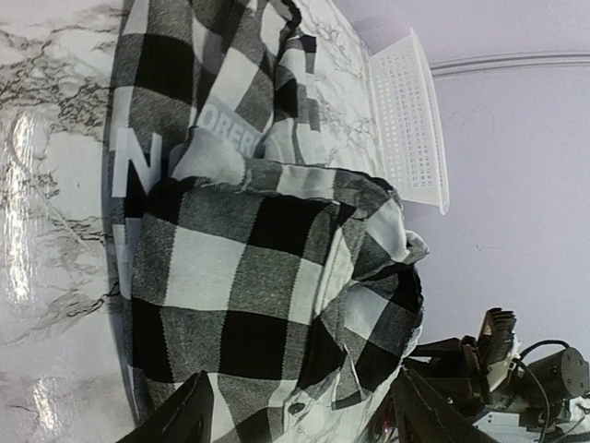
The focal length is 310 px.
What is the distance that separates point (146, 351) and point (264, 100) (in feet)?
0.555

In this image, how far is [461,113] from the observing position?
0.667m

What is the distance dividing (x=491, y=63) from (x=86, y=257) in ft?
2.786

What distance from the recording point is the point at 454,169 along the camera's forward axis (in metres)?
0.682

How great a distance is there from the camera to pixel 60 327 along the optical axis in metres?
0.108

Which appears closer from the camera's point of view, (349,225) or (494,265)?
(349,225)

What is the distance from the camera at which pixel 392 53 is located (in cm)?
48.9

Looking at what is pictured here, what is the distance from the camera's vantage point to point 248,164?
0.157 metres

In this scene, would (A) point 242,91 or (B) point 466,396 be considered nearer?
(A) point 242,91

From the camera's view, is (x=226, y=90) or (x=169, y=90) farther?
(x=226, y=90)

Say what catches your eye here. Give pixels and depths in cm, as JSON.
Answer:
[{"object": "cloth", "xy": [268, 346], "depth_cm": 17.2}]

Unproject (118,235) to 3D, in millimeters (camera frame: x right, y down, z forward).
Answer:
(-86, 4, 129)

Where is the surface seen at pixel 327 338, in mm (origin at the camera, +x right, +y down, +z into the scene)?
(17, 69, 186)

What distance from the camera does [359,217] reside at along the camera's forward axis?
0.627ft

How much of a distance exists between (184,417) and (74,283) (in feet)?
0.304

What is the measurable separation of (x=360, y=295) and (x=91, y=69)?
0.847 ft

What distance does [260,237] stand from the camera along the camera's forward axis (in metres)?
0.158

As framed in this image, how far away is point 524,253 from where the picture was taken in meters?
0.593
